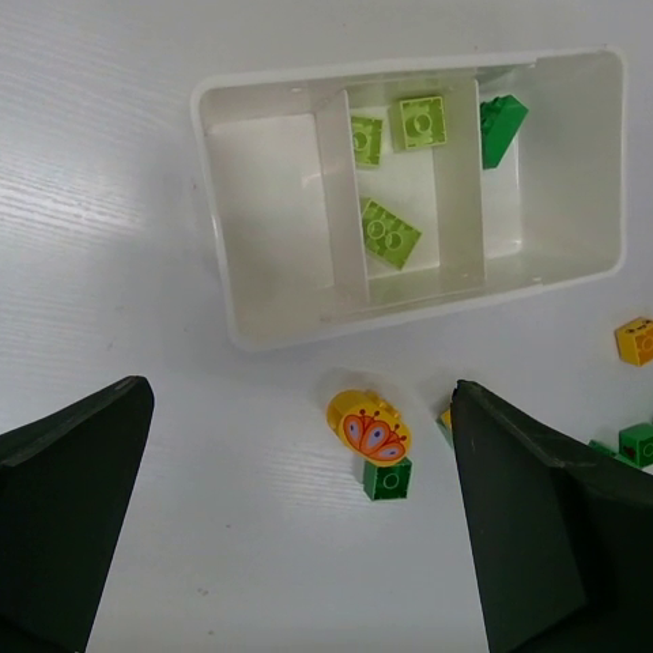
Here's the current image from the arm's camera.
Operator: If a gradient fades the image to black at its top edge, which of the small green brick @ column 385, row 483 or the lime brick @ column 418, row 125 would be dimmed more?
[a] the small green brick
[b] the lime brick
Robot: b
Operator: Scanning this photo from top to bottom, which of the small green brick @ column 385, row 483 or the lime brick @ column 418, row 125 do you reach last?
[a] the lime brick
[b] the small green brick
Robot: b
